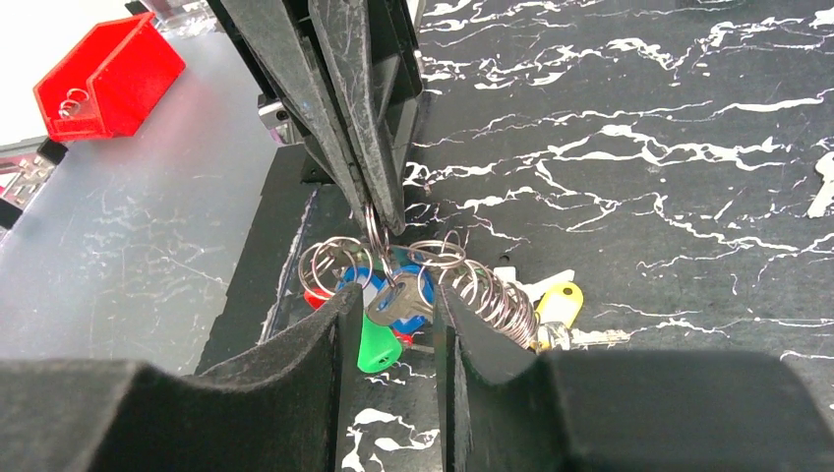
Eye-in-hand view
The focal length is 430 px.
Is it wrong to say that the yellow key at column 563, row 299 sits right of the plain silver key at column 397, row 304 from the camera's point of view? no
Is a leftward sweep from the image centre the one that risks meeting the yellow key at column 563, row 299? no
Moving straight from the camera at a steady speed, which of the yellow key at column 563, row 299 or the plain silver key at column 397, row 304 would be reached sooner? the plain silver key
